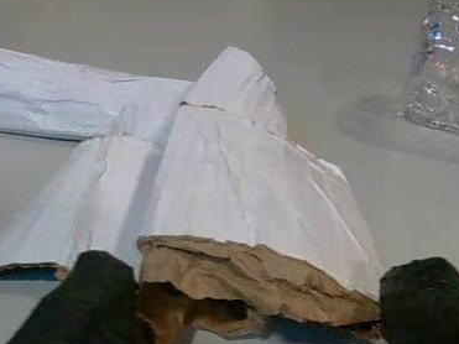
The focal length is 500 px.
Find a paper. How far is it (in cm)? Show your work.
Position in the image: (3, 90)
Edges: (56, 138), (69, 63)
Span in the image = sqrt((69 - 56)^2 + (138 - 63)^2) = 76 px
Physical span ≈ 2.9 cm
Depth = focal length * physical span / span in the image = 500 * 2.9 / 76 = 19.1 cm
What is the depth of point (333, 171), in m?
0.158
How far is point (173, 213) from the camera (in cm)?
10.9
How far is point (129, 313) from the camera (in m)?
0.091
